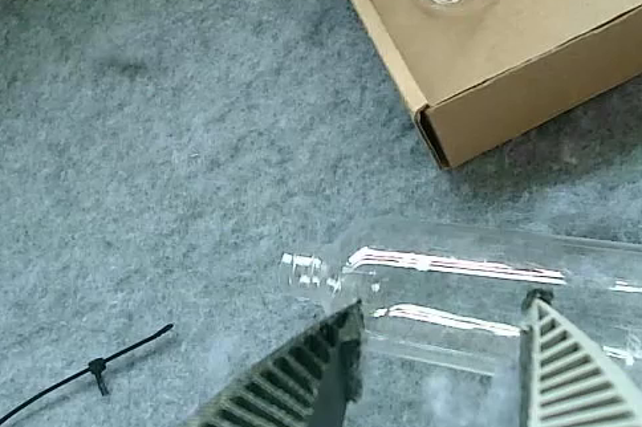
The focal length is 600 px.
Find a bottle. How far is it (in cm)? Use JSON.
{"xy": [441, 288], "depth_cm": 19.8}
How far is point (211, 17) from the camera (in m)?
0.270
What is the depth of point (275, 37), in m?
0.254
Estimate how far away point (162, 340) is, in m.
0.225
